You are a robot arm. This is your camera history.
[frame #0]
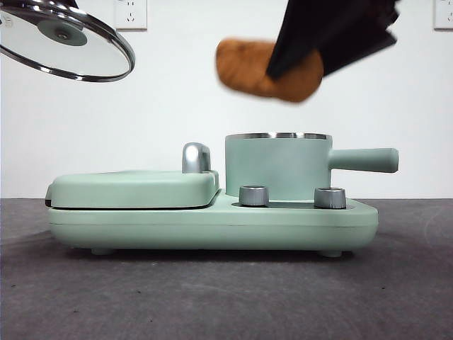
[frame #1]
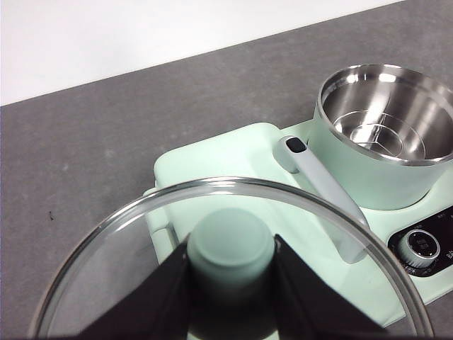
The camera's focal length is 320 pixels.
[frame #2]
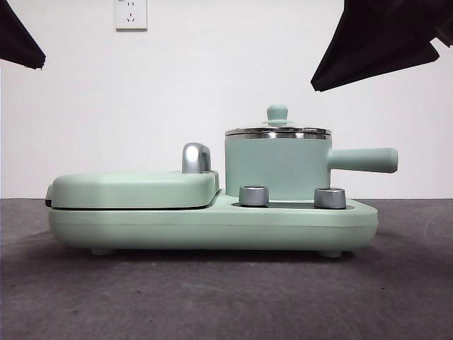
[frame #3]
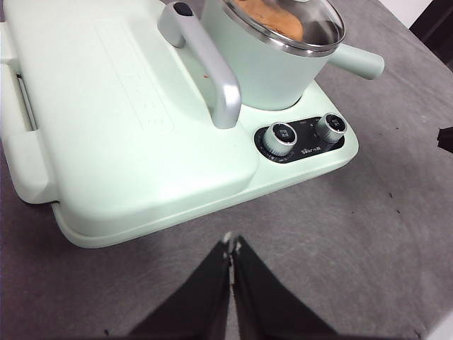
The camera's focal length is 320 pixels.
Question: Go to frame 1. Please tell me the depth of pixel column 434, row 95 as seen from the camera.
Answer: That's 14.4 in.

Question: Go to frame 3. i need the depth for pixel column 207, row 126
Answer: About 11.4 in from the camera.

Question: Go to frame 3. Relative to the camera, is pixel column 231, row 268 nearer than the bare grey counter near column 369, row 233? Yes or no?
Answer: yes

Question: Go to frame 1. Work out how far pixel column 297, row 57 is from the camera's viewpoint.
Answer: It's 25.9 in away.

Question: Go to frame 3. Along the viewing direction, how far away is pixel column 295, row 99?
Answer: Roughly 15.2 in from the viewpoint.

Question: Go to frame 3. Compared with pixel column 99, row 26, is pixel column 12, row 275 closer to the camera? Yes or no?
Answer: yes

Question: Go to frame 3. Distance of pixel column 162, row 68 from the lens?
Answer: Its depth is about 12.3 in.

